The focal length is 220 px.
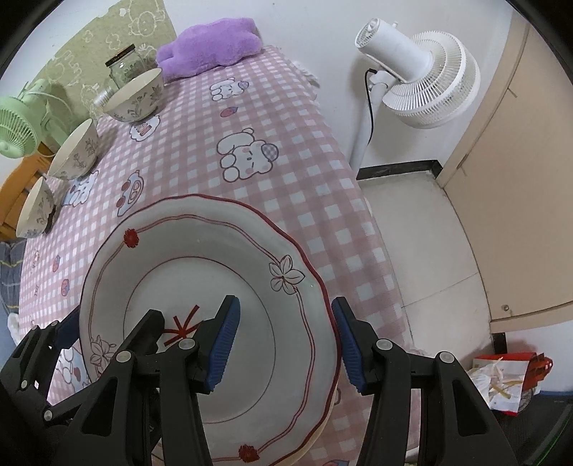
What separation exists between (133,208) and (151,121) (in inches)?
7.26

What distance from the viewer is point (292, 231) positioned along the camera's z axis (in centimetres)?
18.2

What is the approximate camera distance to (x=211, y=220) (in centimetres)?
11.8

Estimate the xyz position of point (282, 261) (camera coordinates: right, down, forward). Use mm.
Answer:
(-1, 8, 109)

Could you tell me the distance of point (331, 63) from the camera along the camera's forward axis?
0.442m

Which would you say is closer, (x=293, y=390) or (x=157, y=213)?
(x=293, y=390)

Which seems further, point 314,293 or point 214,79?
point 214,79

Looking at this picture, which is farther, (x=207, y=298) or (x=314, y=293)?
(x=207, y=298)

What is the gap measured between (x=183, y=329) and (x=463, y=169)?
1.203 m

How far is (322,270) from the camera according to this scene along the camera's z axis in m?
0.168

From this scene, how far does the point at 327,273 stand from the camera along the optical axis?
167 millimetres

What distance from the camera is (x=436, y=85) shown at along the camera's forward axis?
10.40 inches

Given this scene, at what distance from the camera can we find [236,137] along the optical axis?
9.12 inches

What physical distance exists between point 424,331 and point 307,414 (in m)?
0.939

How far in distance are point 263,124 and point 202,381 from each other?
0.258 meters

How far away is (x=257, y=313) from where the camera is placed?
12.0 cm

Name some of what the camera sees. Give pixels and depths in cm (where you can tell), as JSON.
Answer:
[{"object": "bag", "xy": [509, 376]}, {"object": "white floor fan", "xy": [419, 79], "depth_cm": 29.8}]

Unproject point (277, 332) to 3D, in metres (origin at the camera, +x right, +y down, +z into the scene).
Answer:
(-0.004, 0.046, 0.112)
